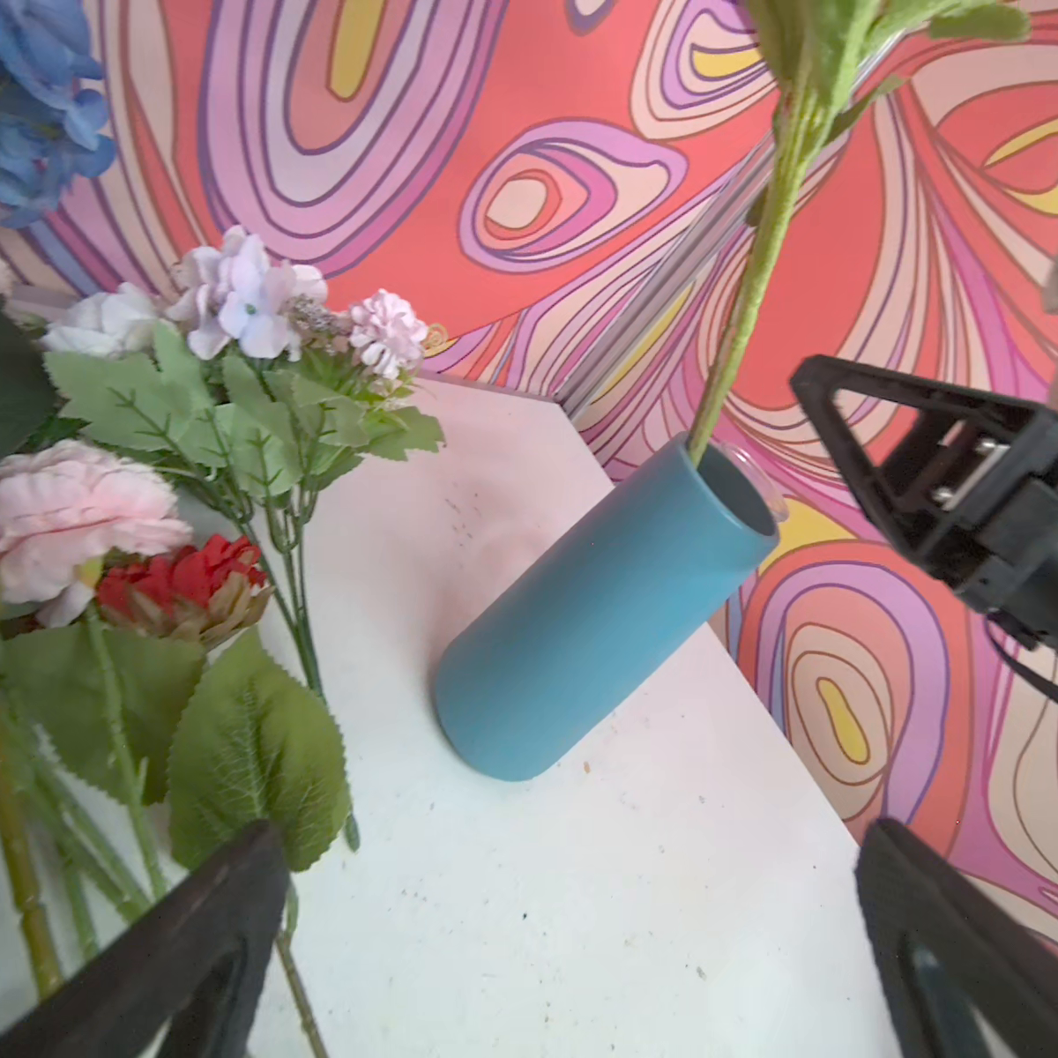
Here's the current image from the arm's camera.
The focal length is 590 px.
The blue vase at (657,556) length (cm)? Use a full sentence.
In the real world, the longest dimension of the blue vase at (657,556) is about 22.1 cm.

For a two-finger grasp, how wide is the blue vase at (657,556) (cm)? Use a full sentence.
Edge to edge, the blue vase at (657,556) spans 8.1 cm.

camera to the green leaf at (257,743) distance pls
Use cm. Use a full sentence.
The estimated depth of the green leaf at (257,743) from the camera is 23.8 cm.

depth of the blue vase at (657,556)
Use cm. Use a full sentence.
The blue vase at (657,556) sits 27.8 cm from the camera.

